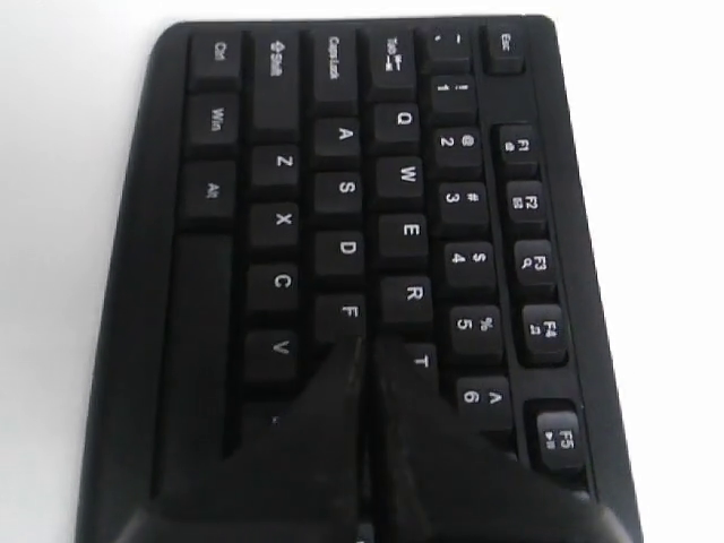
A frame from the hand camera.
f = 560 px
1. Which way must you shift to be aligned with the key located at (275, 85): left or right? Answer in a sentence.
Horizontally, the key located at (275, 85) is offset from the gripper to the left.
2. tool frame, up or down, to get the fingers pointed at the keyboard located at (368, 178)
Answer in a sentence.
In the gripper's own frame, the vertical direction toward the keyboard located at (368, 178) is up.
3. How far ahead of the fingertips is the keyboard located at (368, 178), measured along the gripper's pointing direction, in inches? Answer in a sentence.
Only counting the approach direction, the keyboard located at (368, 178) is forward of the fingertip plane by 2.7 inches.
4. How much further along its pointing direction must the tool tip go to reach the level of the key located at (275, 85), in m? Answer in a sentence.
For the fingertips to be even with the key located at (275, 85), the arm must advance 0.087 metres.
